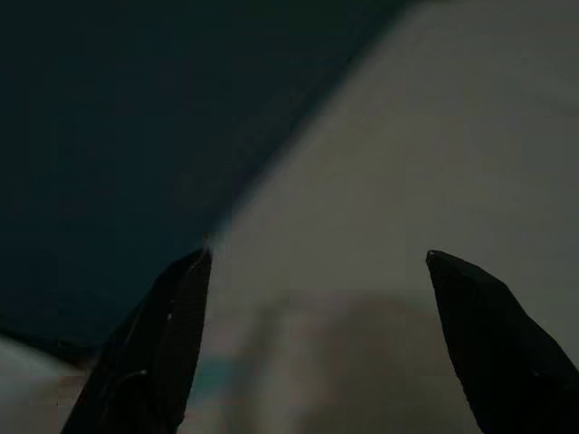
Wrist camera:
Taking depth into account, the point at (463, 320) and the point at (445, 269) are 0.6 inches apart.
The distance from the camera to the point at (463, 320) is 3.5 inches.
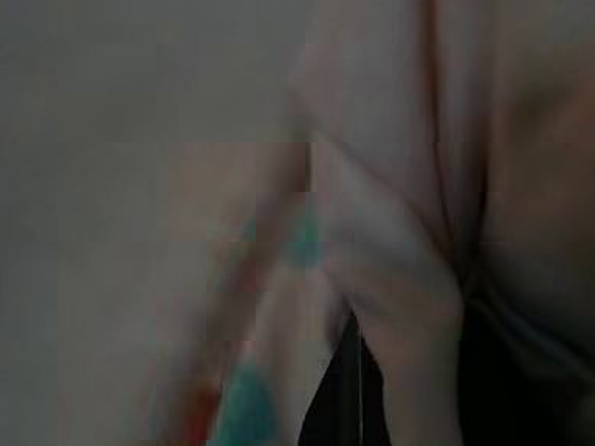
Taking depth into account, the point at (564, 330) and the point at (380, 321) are 0.9 inches apart.
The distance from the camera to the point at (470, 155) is 2.9 inches.
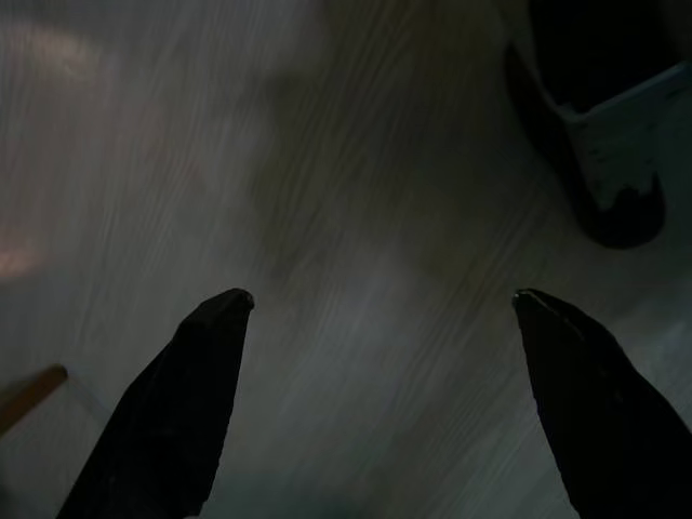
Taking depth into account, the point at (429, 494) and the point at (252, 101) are 14.7 inches apart.
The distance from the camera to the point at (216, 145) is 14.2 inches.
